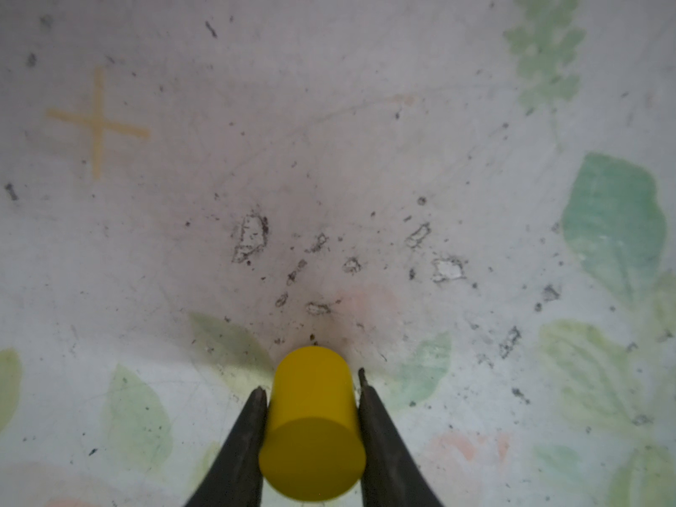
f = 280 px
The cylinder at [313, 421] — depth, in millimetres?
78 mm
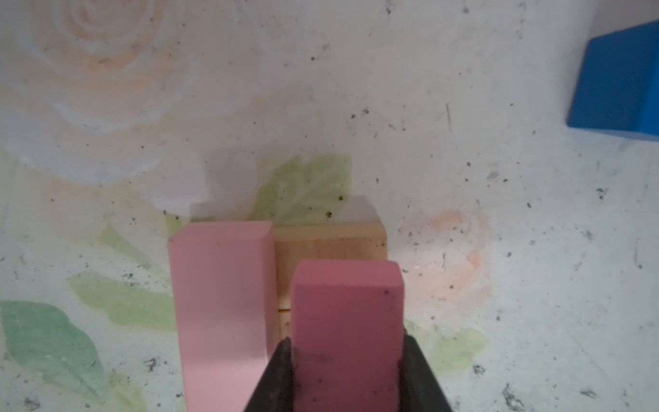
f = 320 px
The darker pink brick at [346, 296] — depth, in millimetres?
82 mm
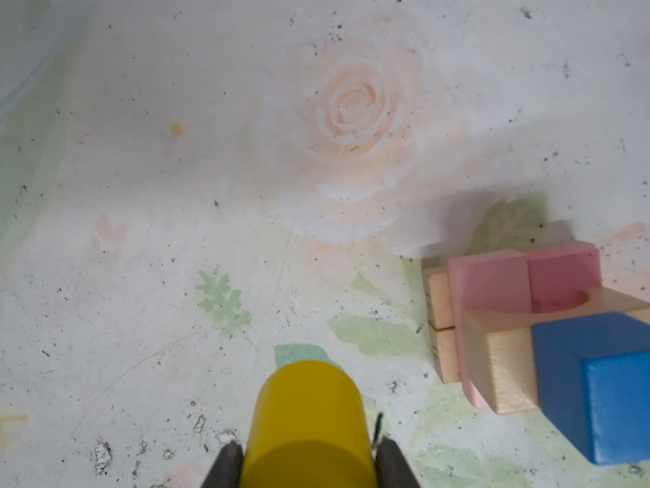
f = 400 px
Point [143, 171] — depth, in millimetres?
198 mm
